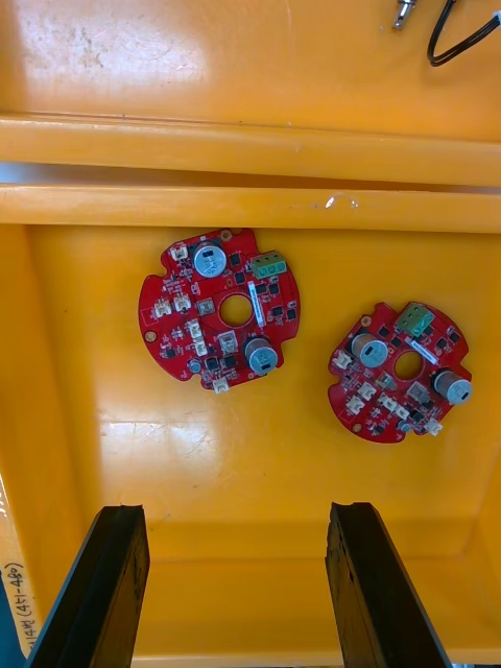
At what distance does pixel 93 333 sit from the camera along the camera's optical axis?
0.243 metres

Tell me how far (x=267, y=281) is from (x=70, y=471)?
0.187 meters

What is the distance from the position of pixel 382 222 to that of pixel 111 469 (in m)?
0.236

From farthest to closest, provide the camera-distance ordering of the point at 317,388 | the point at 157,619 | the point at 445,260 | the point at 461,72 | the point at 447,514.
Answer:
the point at 447,514 > the point at 157,619 > the point at 317,388 > the point at 445,260 > the point at 461,72

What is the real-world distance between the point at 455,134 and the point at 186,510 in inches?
11.52

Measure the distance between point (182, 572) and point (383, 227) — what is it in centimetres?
29.2

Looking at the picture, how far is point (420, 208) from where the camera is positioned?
0.158 metres

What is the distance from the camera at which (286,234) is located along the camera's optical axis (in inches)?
8.81

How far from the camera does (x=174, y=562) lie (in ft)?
1.042

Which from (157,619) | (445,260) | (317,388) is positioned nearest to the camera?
(445,260)

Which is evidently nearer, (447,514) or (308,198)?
(308,198)

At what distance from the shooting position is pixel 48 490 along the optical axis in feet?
0.810

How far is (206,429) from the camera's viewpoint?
0.890 feet

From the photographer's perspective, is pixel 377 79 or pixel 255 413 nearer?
pixel 377 79

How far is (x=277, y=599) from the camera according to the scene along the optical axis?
296 mm

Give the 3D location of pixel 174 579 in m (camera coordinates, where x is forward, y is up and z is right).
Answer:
(0.307, -0.193, -0.050)

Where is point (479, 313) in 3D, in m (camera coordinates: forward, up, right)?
(0.247, 0.006, 0.145)

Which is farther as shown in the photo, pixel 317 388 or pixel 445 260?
pixel 317 388

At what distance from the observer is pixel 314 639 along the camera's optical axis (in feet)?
0.896

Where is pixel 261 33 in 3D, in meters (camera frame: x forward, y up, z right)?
(0.188, 0.134, 0.010)

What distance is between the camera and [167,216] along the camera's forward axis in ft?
0.515

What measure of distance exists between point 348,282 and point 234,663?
0.841 ft

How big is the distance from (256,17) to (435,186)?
0.114 metres
